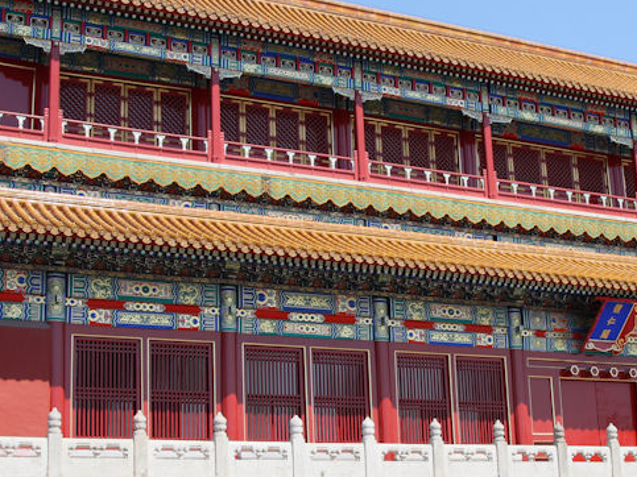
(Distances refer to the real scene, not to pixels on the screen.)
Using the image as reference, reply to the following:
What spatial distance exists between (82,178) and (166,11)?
10.9ft

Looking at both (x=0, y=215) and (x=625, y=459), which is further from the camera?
(x=625, y=459)

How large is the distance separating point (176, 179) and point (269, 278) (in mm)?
2356

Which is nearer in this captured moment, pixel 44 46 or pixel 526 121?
pixel 44 46

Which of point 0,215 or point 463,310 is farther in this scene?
point 463,310

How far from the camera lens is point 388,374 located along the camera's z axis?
21.0 metres

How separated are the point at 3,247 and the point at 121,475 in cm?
438

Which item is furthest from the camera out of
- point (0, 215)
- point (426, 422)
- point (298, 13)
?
point (298, 13)

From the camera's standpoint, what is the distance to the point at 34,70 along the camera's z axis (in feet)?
70.2

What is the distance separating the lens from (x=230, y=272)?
20.1 metres

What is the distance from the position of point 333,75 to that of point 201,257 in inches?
233

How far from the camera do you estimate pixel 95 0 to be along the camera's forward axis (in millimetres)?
20771

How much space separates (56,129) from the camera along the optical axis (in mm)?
20389

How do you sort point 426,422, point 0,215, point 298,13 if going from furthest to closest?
point 298,13
point 426,422
point 0,215

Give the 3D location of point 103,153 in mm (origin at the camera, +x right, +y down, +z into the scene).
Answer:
(-3603, -1424, 20558)

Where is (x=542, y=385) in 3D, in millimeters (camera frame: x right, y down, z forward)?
(4299, 2820, 22511)

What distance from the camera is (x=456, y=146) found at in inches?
978

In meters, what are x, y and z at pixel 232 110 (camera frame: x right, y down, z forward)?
(-1.60, -2.42, 22.83)

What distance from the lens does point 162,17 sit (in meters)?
21.3

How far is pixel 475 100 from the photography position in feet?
80.0

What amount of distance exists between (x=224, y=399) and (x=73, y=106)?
6.07 metres

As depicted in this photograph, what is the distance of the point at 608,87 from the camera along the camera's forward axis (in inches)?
1009

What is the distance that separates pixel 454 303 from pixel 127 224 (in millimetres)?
6387
